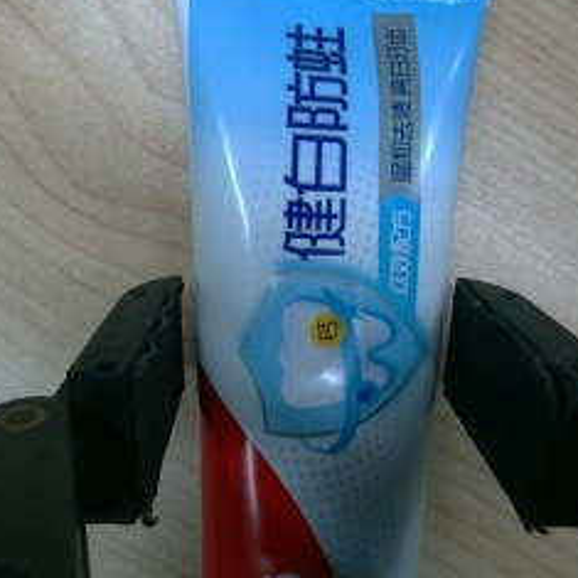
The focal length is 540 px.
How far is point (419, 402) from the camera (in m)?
0.080
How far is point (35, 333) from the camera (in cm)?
11.4
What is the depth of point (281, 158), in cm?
8.9
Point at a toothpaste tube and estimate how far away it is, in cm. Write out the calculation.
Location: (328, 257)
Edges: (195, 282), (451, 282)
Size in the image = 451 - 195 = 256 px
Real size ≈ 3.9 cm
Depth = focal length * real size / size in the image = 540 * 3.9 / 256 = 8.2 cm
